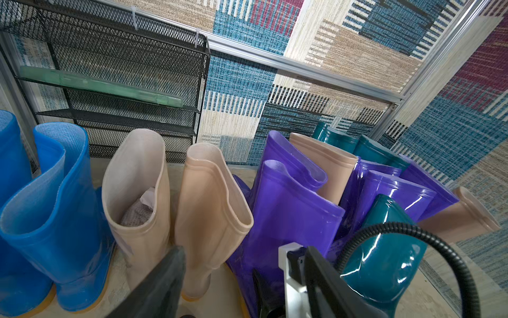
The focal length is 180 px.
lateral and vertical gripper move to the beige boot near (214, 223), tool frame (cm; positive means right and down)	-4.3, 10.0
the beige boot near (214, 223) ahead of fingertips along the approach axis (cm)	11.4
